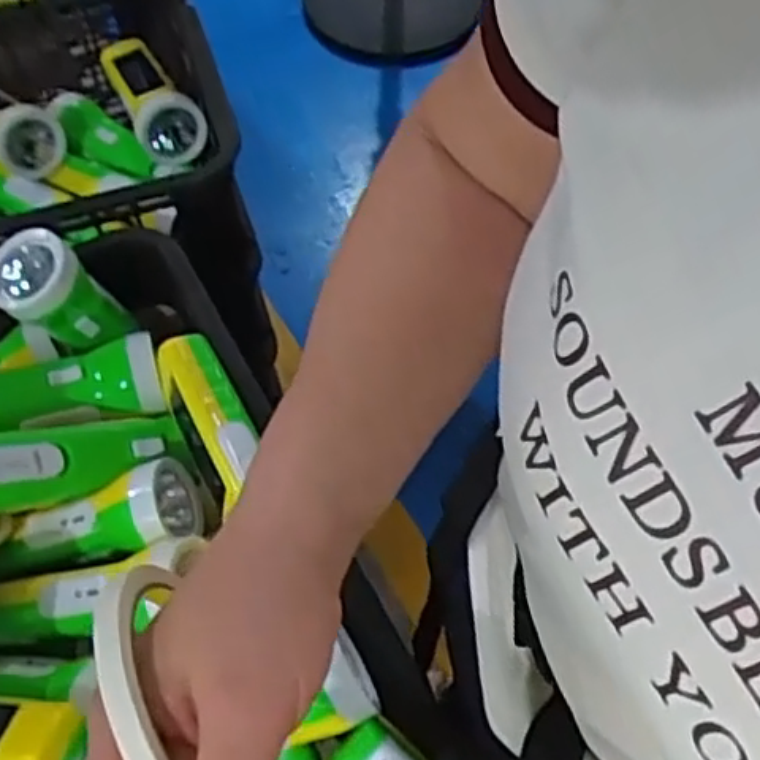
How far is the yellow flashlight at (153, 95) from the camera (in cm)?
84.3
